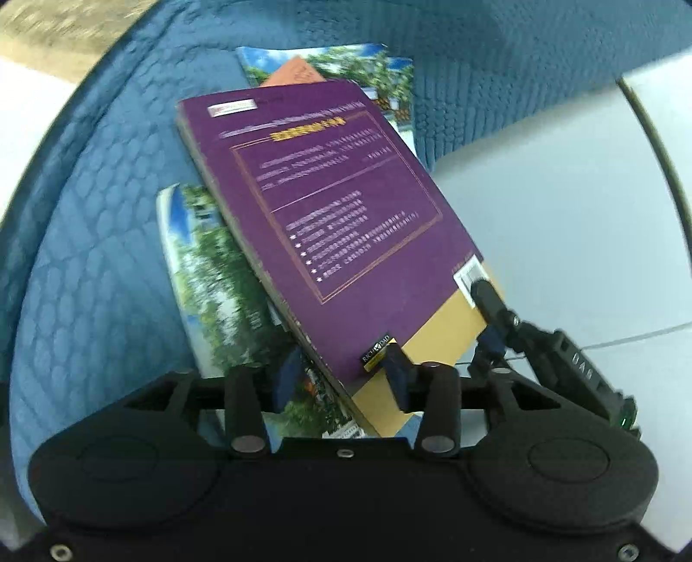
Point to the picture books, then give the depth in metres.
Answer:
(216, 302), 0.157 metres

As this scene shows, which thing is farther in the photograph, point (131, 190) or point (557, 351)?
point (557, 351)

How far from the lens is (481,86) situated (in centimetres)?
31.3

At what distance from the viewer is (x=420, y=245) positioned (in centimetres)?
21.9

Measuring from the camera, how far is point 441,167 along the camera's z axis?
51.3 cm

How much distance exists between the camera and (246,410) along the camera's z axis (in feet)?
0.248

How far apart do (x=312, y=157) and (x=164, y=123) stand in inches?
3.75

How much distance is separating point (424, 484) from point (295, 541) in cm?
2.5

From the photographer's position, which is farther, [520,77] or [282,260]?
[520,77]

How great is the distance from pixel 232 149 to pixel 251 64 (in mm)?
109

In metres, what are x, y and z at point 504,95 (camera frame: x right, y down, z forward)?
(0.191, -0.215, 0.315)

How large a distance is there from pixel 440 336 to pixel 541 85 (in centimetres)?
32.8

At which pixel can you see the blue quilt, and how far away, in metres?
(94, 208), 0.122 metres

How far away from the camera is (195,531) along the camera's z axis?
0.035 m

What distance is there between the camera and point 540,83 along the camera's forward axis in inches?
11.26

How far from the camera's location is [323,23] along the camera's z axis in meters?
0.247

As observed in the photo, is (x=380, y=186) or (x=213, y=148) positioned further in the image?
(x=380, y=186)

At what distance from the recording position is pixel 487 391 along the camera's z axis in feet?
0.293

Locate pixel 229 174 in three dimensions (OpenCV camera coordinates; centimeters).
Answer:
(-6.2, -5.4, 16.2)
